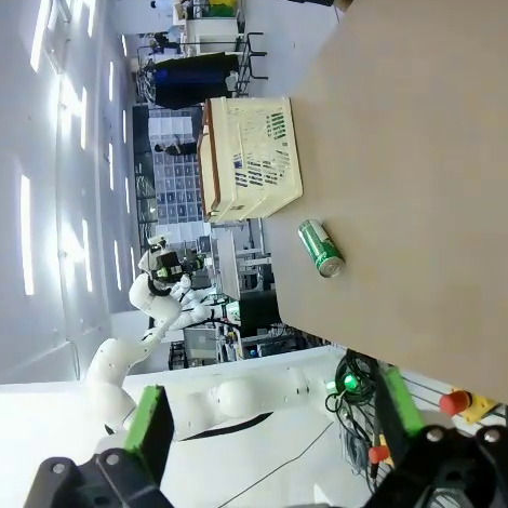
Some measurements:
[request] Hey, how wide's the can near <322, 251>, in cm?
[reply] 5.3 centimeters
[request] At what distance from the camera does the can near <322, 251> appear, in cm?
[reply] 72.9 centimeters
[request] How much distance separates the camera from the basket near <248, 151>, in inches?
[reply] 34.6 inches
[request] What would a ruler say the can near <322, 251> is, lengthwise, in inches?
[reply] 5.1 inches
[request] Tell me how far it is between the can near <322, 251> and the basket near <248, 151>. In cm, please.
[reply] 31.3 centimeters
